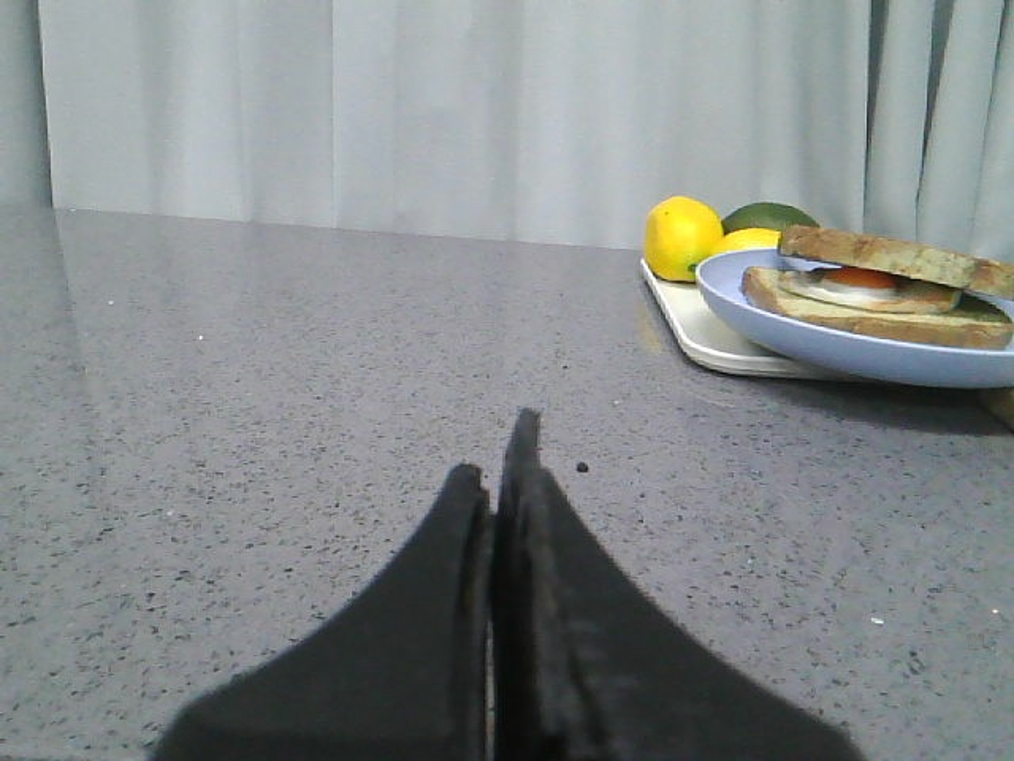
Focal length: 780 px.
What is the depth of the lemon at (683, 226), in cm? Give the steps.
True span: about 6.8 cm
Endpoints: (655, 272), (700, 201)
Apparent span = sqrt((700 - 655)^2 + (272 - 201)^2) = 84 px
Depth = focal length * true span / apparent span = 780 * 6.8 / 84 = 63.1 cm
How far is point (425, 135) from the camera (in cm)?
74.6
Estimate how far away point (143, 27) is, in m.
0.726
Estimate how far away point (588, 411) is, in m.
0.400
